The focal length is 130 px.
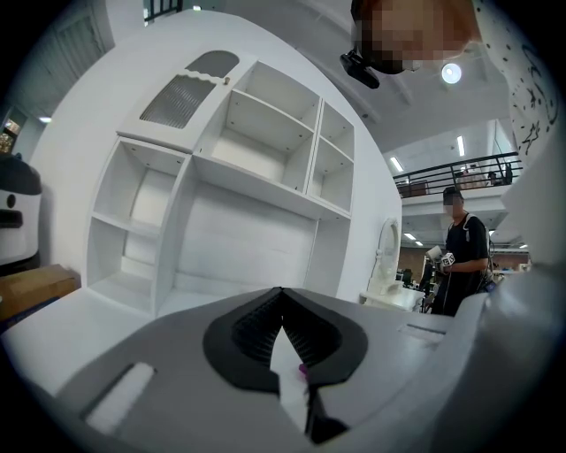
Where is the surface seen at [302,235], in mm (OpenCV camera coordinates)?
(113, 72, 775)

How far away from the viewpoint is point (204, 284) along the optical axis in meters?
0.512

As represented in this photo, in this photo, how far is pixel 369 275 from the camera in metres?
1.134

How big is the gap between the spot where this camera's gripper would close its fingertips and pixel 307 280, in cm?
72.4

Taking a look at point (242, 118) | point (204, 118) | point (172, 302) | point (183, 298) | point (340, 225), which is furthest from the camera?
point (340, 225)

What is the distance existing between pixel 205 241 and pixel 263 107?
0.618 metres

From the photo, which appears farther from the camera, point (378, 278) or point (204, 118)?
point (378, 278)

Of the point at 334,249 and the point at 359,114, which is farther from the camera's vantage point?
the point at 359,114

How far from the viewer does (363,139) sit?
1.171 m

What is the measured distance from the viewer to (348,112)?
1093mm

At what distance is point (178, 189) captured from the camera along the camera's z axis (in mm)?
304

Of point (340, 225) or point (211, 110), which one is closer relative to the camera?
point (211, 110)

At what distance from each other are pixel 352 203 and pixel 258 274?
23.41 inches

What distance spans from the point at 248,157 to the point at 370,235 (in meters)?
1.229

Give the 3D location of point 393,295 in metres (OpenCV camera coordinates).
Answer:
(1.076, 0.708, 0.984)

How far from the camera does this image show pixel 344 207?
25.09 inches

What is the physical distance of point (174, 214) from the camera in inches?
12.97

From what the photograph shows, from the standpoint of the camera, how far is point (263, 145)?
664mm

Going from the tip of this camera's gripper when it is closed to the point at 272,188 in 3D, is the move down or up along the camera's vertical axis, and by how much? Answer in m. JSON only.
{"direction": "up", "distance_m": 0.179}

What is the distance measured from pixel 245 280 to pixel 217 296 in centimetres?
15.2

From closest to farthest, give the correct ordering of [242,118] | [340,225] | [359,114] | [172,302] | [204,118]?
[204,118] → [172,302] → [242,118] → [340,225] → [359,114]

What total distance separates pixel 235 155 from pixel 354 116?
1.462 m

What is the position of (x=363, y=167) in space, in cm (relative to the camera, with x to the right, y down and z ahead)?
(76.2, -53.2, 110.0)

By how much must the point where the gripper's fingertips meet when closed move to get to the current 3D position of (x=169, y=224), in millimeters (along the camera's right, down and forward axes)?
(-323, -51, 194)

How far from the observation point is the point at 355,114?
1174 mm

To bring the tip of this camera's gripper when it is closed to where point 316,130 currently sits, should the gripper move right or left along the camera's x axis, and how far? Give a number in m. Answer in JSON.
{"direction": "right", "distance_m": 0.144}

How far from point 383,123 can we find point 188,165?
583.4 cm
